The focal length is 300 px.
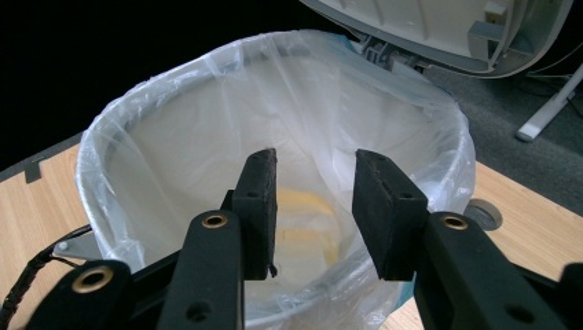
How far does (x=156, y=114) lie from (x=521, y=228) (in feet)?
1.454

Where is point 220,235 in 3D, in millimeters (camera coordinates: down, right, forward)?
(16, -16, 68)

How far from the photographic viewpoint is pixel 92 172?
0.519 ft

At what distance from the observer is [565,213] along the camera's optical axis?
1.278ft

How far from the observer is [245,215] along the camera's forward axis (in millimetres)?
77

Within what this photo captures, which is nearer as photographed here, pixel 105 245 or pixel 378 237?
pixel 378 237

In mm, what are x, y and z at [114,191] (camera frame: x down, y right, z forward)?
(14, -95, 161)

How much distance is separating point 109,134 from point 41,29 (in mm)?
815

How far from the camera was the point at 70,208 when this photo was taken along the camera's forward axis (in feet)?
1.434

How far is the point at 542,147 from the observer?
128.2 centimetres

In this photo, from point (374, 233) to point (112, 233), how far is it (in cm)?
11.7

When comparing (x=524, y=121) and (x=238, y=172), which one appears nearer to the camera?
(x=238, y=172)

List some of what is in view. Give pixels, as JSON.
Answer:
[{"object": "clear plastic liner", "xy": [275, 117]}]

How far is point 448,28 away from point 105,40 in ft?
3.096

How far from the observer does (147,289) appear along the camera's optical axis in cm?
6.7

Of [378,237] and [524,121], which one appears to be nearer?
[378,237]

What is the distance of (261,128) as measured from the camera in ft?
0.982

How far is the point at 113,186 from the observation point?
0.541 feet
